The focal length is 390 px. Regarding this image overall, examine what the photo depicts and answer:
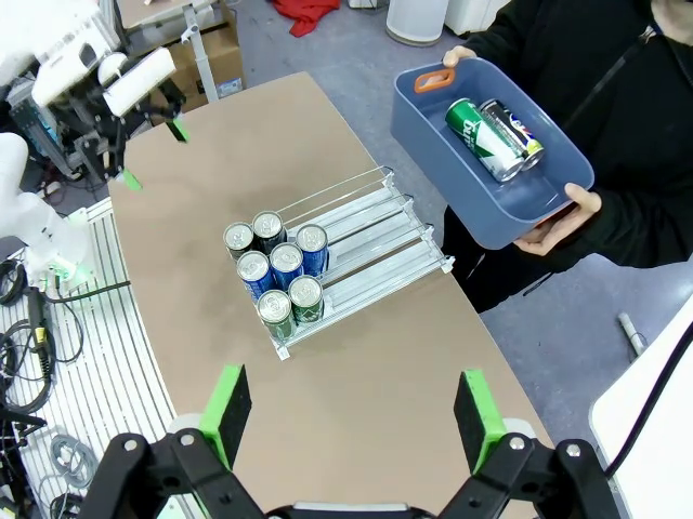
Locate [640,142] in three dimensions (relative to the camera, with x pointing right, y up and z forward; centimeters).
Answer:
(43.3, 18.9, 43.0)

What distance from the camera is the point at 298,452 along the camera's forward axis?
24.58 inches

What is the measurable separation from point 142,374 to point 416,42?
8.199 feet

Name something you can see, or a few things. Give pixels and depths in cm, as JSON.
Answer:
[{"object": "dispenser", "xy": [375, 233], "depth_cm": 78.7}]

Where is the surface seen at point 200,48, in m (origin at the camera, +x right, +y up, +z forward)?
(-0.681, 1.058, 1.550)

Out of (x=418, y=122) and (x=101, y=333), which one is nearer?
(x=418, y=122)

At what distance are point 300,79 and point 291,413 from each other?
83.3 cm

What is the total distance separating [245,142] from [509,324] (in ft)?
4.62

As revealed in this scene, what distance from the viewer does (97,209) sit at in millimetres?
949

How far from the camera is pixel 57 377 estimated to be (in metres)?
0.76

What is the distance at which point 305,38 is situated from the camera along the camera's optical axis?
232.6 centimetres

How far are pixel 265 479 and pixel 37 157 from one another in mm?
2301

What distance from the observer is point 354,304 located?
2.381ft

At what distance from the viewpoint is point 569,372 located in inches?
63.59

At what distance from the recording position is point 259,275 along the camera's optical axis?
1.952 ft

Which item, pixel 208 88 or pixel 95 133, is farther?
pixel 208 88

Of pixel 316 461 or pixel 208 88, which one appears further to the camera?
pixel 208 88

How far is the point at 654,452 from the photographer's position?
61.8 centimetres
